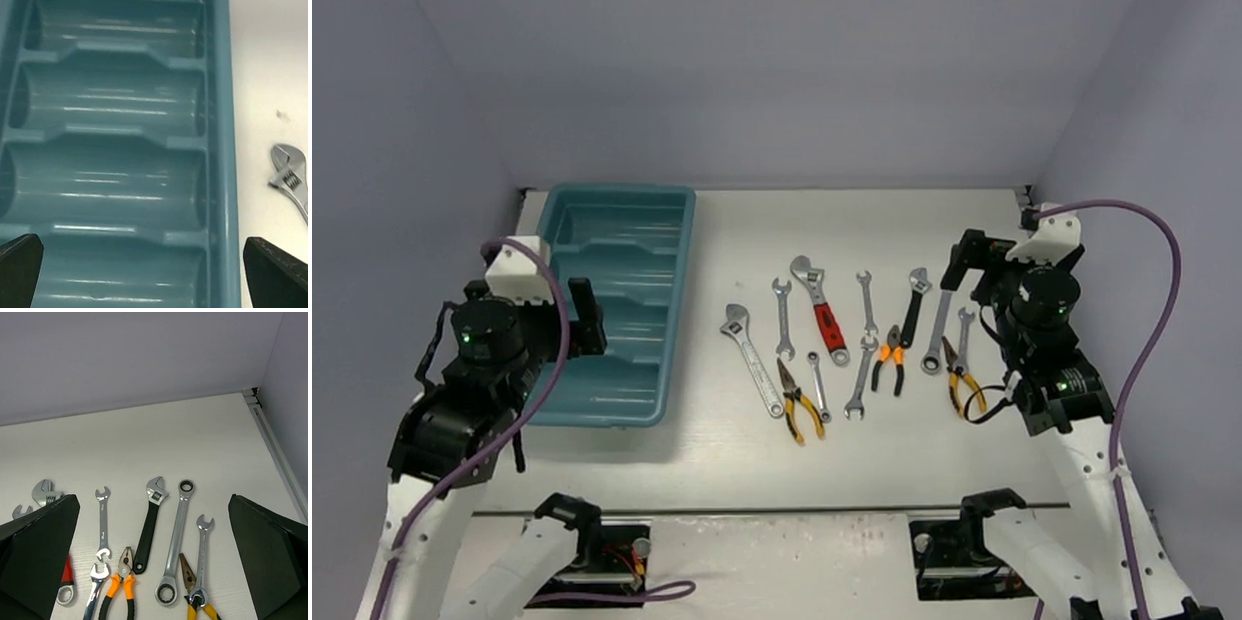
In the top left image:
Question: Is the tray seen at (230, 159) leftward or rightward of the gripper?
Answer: right

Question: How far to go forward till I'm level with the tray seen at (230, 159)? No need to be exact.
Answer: 0.21 m

